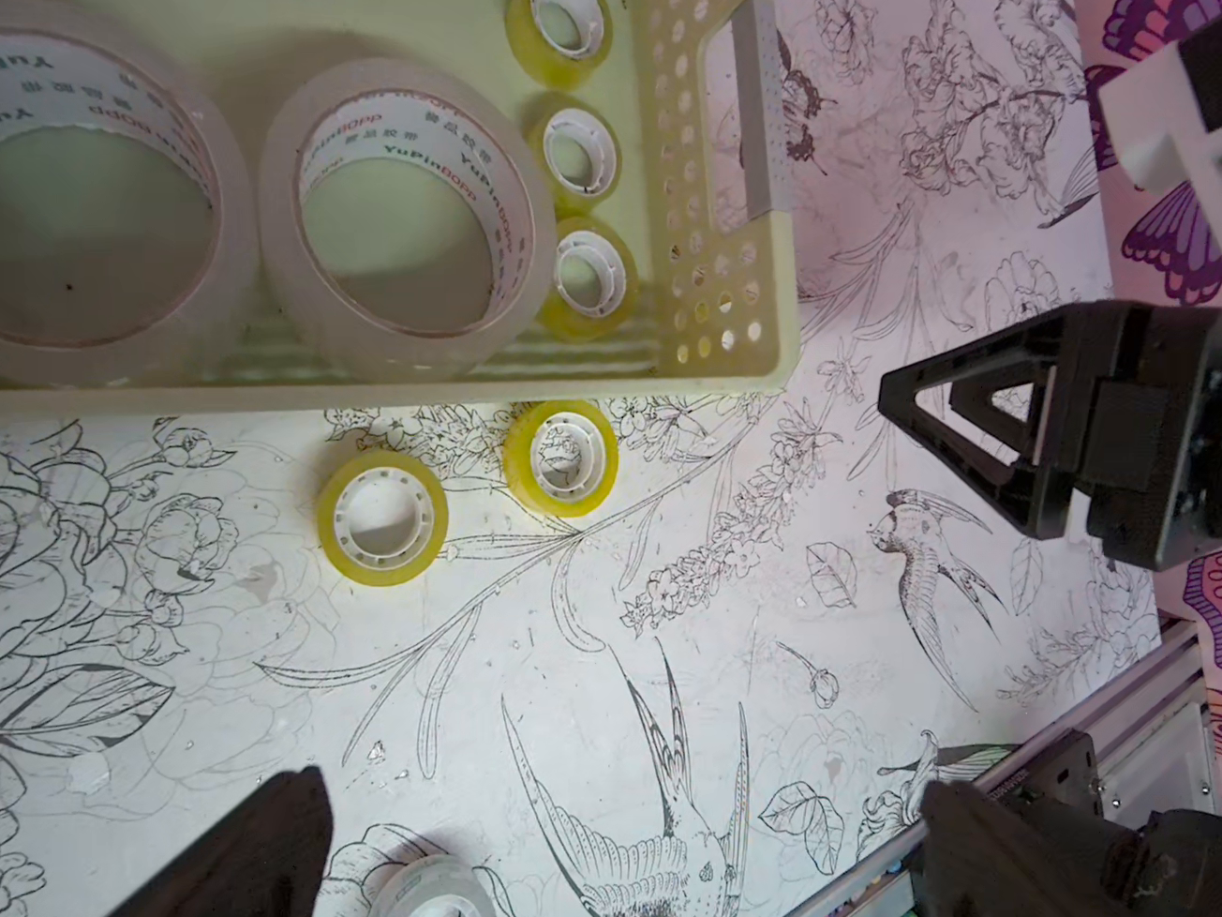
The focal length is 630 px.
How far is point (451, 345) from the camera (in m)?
0.216
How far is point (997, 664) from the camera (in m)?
0.430
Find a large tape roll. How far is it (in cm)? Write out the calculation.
Pixel: (376, 107)
Edges: (260, 222), (553, 216)
Span in the image = √((553 - 260)² + (222 - 216)²) = 293 px
True span ≈ 9.6 cm
Depth = focal length · true span / span in the image = 630 · 9.6 / 293 = 20.6 cm
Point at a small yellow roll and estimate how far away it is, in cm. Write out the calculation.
Pixel: (563, 439)
Edges: (503, 458), (618, 458)
Span in the image = 618 - 503 = 115 px
True span ≈ 5.0 cm
Depth = focal length · true span / span in the image = 630 · 5.0 / 115 = 27.4 cm
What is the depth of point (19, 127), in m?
0.199
